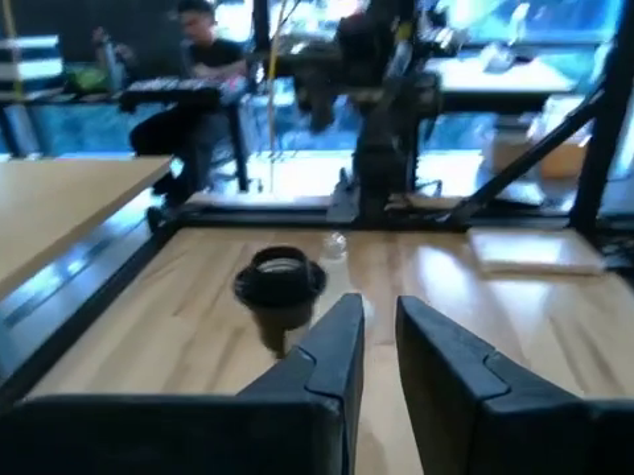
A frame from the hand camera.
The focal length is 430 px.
Looking through the camera, the spot at (392, 240) is about 73.8 centimeters away.
A straight line from the spot at (184, 77) to the spot at (392, 240) would be 199.1 centimeters long.
Measured from the camera, the spot at (36, 276) is 66.4 centimeters away.
Given the spot at (95, 388) and the spot at (452, 226), the farther one from the lens is the spot at (452, 226).
